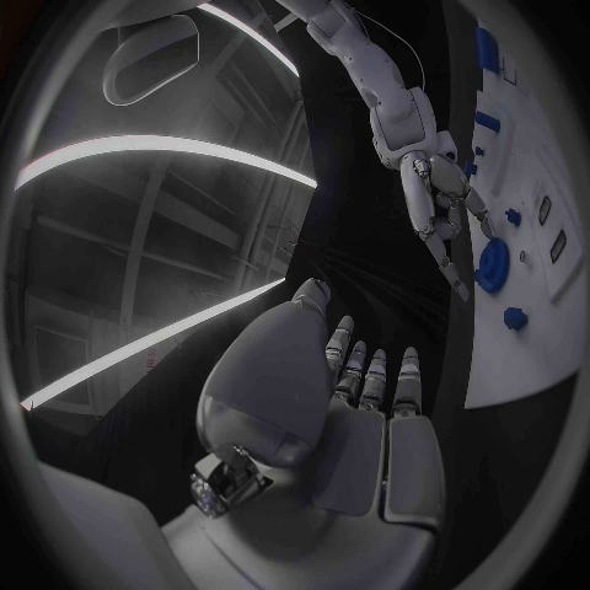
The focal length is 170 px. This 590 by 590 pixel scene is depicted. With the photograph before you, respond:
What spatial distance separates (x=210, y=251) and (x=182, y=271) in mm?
478

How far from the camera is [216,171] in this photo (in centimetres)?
197.9

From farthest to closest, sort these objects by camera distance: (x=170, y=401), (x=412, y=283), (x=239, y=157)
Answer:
(x=239, y=157)
(x=412, y=283)
(x=170, y=401)

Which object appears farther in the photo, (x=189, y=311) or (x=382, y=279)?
(x=189, y=311)

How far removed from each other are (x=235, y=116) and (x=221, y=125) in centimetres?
28.1

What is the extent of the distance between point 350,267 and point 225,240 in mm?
1843

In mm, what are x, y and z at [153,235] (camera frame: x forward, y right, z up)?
(1584, -1827, 624)

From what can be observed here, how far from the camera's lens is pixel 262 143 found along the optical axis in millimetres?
2411

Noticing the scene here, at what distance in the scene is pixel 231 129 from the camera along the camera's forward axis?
1917 millimetres

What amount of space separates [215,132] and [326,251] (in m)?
2.12

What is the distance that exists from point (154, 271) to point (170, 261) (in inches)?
10.78

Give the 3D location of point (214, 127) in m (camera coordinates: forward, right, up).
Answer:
(1.714, -1.173, 1.920)

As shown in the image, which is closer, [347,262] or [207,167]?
[347,262]

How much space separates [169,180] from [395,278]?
2.59 m

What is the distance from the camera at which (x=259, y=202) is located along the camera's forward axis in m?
2.26

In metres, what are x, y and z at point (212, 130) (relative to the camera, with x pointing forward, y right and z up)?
(1.710, -1.198, 1.863)

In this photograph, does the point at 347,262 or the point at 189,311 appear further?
the point at 189,311

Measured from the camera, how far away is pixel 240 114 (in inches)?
75.27

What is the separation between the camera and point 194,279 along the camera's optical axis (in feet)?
7.22

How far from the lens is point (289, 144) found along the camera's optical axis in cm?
255.9

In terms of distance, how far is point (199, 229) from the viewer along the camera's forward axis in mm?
1920

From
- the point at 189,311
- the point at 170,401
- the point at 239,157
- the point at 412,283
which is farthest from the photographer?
the point at 189,311

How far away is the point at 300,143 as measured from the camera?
9.305 feet
